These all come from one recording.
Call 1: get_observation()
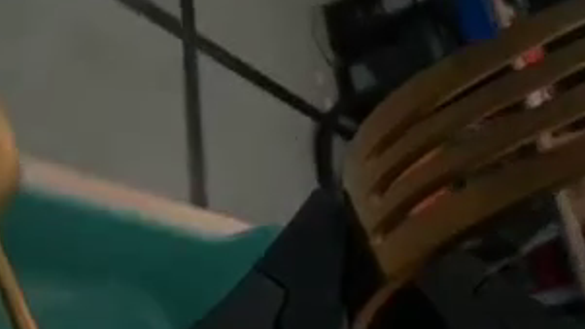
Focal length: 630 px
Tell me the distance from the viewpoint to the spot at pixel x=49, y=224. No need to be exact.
0.2 m

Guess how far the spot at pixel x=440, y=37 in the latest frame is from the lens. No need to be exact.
2.6 m

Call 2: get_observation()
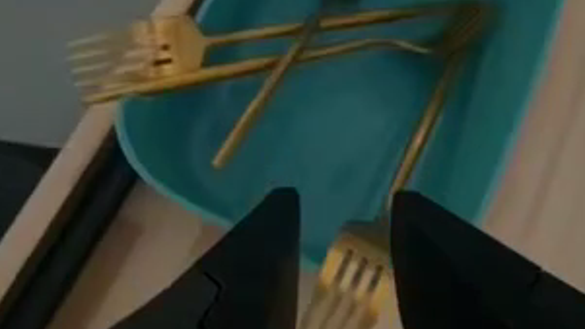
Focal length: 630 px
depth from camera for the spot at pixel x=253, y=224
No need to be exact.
0.1 m

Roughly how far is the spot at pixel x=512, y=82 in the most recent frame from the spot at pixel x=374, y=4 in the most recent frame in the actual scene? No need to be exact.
0.1 m

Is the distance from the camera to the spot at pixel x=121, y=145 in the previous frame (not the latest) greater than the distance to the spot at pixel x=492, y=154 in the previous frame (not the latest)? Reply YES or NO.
YES

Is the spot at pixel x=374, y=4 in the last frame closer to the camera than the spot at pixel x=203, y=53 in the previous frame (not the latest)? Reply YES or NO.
YES

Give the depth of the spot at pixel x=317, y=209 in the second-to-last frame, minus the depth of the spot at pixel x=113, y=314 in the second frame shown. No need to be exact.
-0.2 m

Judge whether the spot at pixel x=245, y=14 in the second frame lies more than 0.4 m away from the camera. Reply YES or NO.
NO

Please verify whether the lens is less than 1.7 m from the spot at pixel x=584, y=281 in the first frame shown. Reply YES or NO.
NO

